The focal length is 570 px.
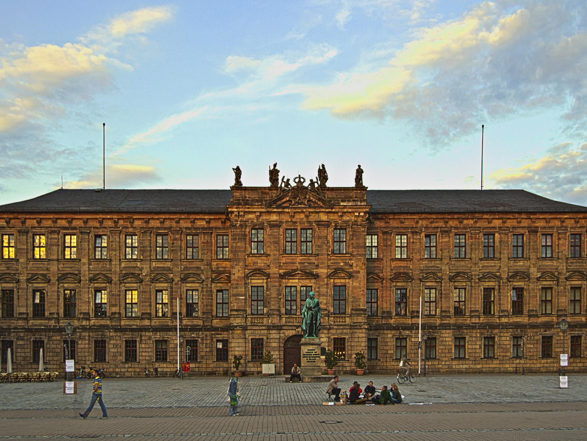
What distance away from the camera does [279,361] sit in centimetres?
4693

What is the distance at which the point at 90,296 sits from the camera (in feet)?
161

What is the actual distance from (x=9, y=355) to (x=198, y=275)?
52.8 feet

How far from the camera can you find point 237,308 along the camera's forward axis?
47539 mm

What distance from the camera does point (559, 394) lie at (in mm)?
34488

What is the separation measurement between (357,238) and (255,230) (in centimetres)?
865

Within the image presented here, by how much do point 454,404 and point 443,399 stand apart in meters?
1.45

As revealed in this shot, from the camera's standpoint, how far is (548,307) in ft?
165

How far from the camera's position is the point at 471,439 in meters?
21.1

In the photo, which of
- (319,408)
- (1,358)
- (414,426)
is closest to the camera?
(414,426)

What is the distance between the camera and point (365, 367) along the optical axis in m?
46.3

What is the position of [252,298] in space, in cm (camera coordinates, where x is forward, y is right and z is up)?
(4808, -344, -660)

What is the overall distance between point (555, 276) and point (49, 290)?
44.2m

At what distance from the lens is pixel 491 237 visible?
50496 millimetres

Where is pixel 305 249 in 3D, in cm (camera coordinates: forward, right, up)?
(4835, 103, -249)

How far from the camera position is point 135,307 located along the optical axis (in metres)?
49.6

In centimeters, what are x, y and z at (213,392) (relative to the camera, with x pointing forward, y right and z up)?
(3572, -506, -1082)

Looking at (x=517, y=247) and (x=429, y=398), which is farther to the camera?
(x=517, y=247)

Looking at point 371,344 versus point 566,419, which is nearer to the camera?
point 566,419

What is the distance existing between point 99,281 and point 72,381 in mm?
16704

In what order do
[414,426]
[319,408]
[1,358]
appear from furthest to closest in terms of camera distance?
1. [1,358]
2. [319,408]
3. [414,426]

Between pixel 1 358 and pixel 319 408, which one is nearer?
pixel 319 408

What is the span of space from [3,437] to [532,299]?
42.8 metres
